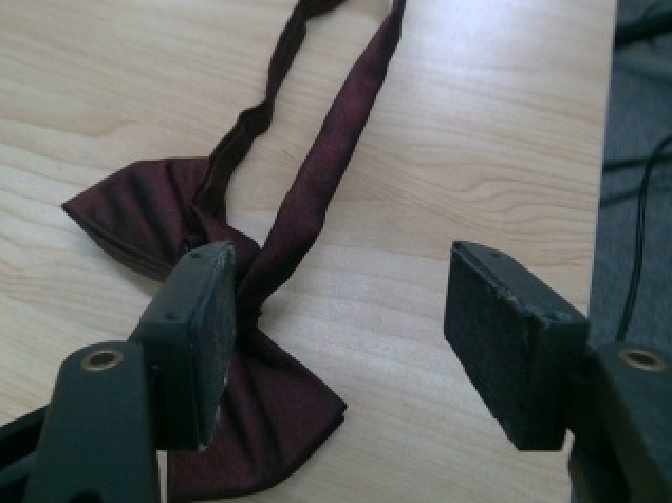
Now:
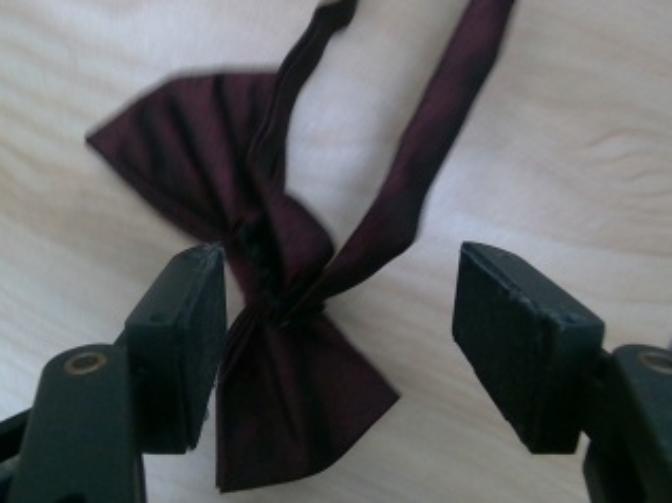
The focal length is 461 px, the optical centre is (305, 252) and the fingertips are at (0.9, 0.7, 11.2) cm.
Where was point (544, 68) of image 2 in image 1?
[417, 145]
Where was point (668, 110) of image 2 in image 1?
[518, 163]
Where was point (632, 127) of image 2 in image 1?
[494, 177]
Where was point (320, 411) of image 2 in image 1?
[268, 430]
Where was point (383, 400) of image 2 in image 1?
[331, 410]
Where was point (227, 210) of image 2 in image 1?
[175, 250]
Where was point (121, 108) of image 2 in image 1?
[92, 185]
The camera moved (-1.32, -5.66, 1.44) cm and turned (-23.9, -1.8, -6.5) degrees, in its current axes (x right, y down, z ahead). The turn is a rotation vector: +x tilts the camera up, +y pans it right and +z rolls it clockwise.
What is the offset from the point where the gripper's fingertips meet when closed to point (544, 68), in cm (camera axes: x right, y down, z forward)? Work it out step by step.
Match in image 1: (417, 145)
Lens distortion: small
Without the rotation = (417, 145) rotated by (23.9, 1.8, 6.5) degrees = (485, -78)
Shift in y = -78 - 68 = -146 px
Pixels from centre = -78 - 252 = -330 px
Depth = (focal length · move down - pixels from centre · move ahead) / shift = (461 · (-5.66) - (-330) · 1.44) / (-146) = (-2609.26 - (-475.2)) / (-146) = -2134.06 / (-146) = 14.6 cm
Right of the camera = (x - centre x) · depth / focal length = (544 - 305) · 14.6 / 461 = 7.6 cm
Down from the camera = (y - centre y) · depth / focal length = (68 - 252) · 14.6 / 461 = -5.8 cm
Offset = (right, down, depth) - fingertips = (7.6, -5.8, 14.6) - (0.9, 0.7, 11.2) = (6.7, -6.5, 3.4) cm
Between the fingers? no
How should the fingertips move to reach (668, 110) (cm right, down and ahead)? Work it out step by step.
Match in image 1: (518, 163)
Lens distortion: small
Without the rotation = (518, 163) rotated by (23.9, 1.8, 6.5) degrees = (600, -38)
Shift in y = -38 - 110 = -148 px
Pixels from centre = -38 - 252 = -290 px
Depth = (focal length · move down - pixels from centre · move ahead) / shift = (461 · (-5.66) - (-290) · 1.44) / (-148) = (-2609.26 - (-417.6)) / (-148) = -2191.66 / (-148) = 14.8 cm
Right of the camera ≈ 11.8 cm
Down from the camera ≈ -4.6 cm
Offset = (right, down, depth) - fingertips = (11.8, -4.6, 14.8) - (0.9, 0.7, 11.2) = (10.9, -5.3, 3.6) cm
Between the fingers? no
